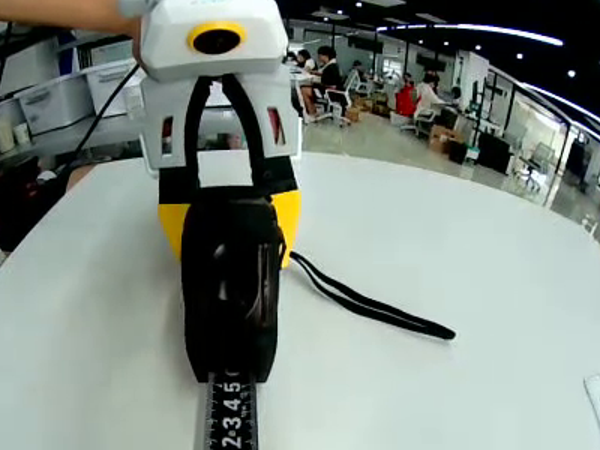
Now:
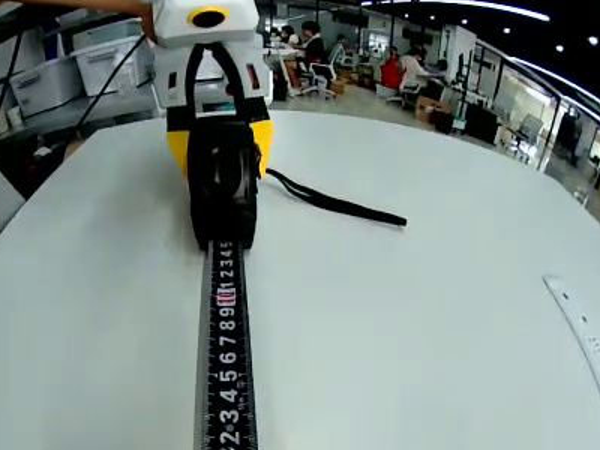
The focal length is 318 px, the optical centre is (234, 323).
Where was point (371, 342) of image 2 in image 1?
out of view
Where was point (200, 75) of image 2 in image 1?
[214, 102]
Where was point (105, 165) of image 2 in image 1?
[98, 219]
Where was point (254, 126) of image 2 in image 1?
[277, 202]
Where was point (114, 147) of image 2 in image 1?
[111, 192]
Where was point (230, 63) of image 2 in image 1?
[246, 105]
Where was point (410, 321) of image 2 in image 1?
out of view
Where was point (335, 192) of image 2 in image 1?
[371, 283]
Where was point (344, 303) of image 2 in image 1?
out of view
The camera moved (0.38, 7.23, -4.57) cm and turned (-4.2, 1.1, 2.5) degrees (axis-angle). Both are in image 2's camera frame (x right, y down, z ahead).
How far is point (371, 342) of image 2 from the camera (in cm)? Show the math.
Same point in image 1: out of view, so can't triangulate
Depth ≈ 16.8 cm
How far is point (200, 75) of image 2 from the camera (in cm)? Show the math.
Same point in image 1: (214, 102)
Lens distortion: too large to triangulate
Depth ≈ 89.0 cm
